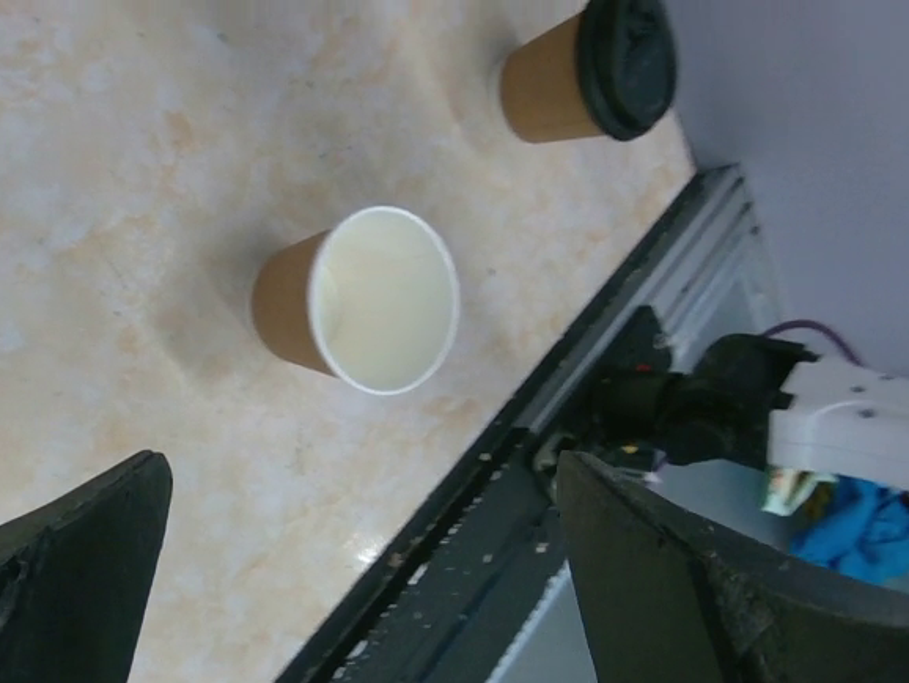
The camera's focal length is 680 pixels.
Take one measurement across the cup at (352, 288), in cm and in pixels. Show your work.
Actual size: about 10.3 cm
Endpoints: (272, 257), (457, 329)
Size in pixels = sqrt((457 - 272)^2 + (329 - 257)^2) = 199 px
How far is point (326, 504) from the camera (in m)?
0.419
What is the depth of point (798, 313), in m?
0.761
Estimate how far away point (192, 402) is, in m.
0.364
